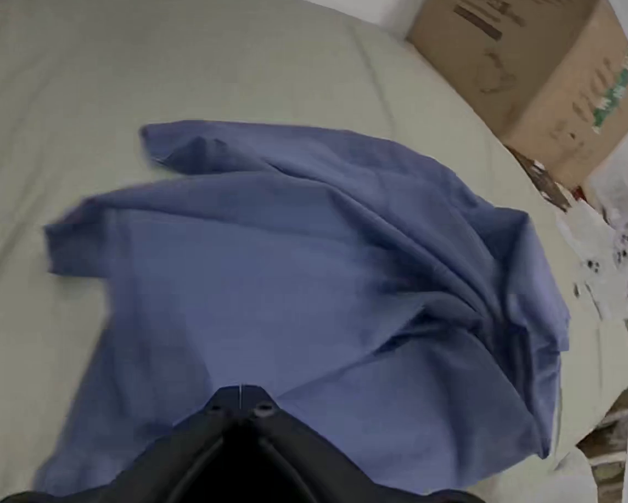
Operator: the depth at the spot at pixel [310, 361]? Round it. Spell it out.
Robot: Seventeen centimetres
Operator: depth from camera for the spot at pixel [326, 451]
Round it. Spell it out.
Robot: Seven centimetres
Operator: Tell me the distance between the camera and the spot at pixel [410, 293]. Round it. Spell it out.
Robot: Twenty-two centimetres
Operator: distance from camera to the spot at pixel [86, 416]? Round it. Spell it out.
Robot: Eleven centimetres
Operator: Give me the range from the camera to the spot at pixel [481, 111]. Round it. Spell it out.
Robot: Seventy-one centimetres
